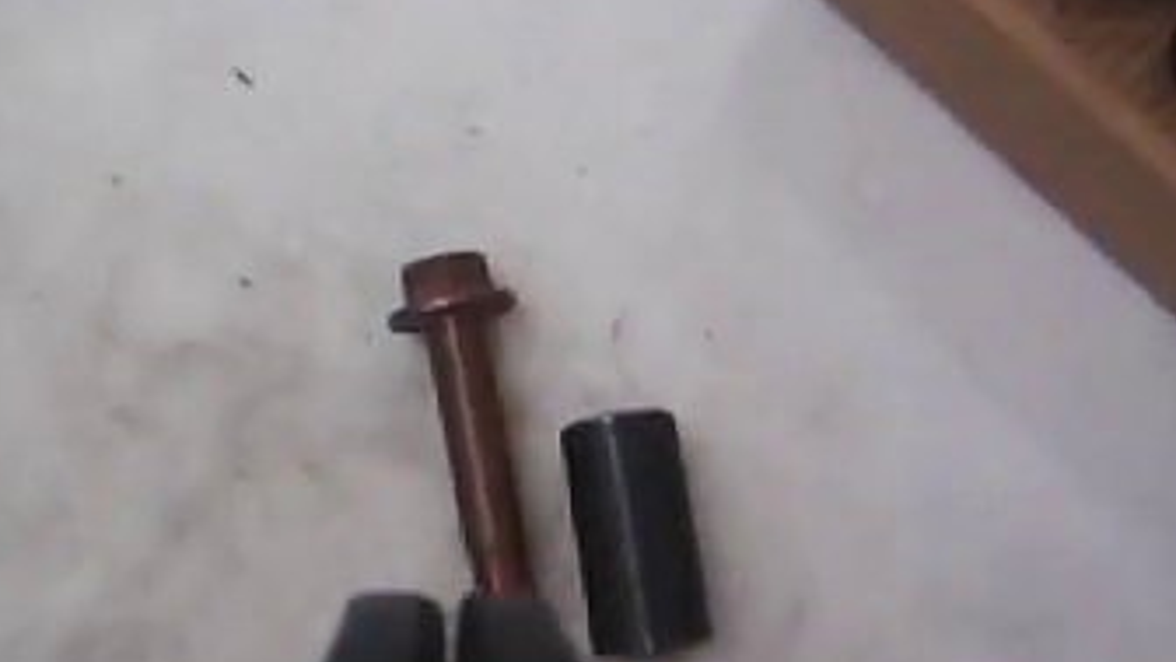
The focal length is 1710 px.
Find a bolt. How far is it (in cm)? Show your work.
Location: (453, 299)
Endpoints: (447, 253), (469, 564)
Size in the image = √((469 − 447)² + (564 − 253)²) = 312 px
True size ≈ 4.7 cm
Depth = focal length × true size ÷ size in the image = 1710 × 4.7 ÷ 312 = 25.8 cm
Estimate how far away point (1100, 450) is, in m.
0.262
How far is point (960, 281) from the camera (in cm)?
27.1
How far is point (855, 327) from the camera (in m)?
0.269
